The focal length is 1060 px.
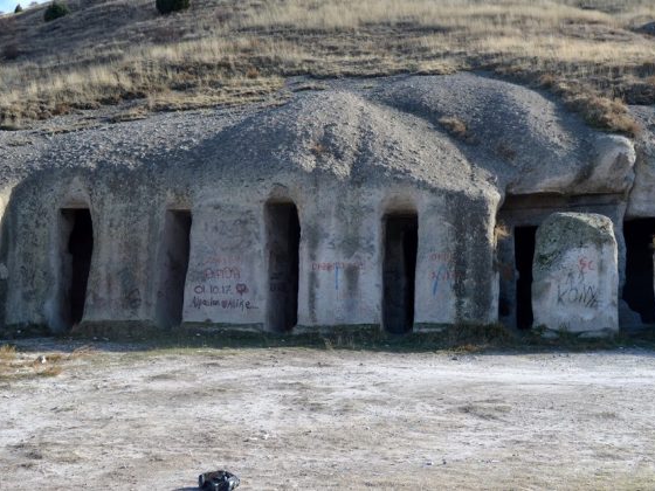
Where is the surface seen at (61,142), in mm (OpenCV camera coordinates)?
(-5895, -2295, 23824)

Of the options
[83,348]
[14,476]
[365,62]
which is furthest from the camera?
[365,62]

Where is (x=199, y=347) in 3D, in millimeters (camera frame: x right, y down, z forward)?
(-2209, 1767, 18467)

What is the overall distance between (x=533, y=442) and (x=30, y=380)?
7524 millimetres

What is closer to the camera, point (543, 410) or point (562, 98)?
point (543, 410)

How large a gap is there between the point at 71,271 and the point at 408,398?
11505mm

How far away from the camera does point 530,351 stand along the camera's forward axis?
18.0 m

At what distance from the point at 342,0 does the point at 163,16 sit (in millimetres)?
7486

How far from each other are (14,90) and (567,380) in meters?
22.7

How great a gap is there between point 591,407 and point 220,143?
1213cm

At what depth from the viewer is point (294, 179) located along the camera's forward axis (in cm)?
2060

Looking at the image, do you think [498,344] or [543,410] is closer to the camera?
[543,410]

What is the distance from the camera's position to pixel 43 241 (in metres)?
21.6

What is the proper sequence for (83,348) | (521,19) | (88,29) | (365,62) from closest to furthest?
(83,348)
(365,62)
(521,19)
(88,29)

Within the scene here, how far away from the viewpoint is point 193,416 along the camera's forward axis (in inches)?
477

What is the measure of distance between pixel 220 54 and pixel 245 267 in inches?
512

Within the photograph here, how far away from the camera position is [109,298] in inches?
824

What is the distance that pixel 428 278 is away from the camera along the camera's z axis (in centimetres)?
1973

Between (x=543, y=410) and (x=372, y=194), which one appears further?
(x=372, y=194)

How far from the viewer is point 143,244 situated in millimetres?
21036

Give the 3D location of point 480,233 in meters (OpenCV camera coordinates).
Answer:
(2.84, -0.23, 19.72)

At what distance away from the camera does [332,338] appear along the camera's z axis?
63.9 ft

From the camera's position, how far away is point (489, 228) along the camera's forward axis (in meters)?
19.8
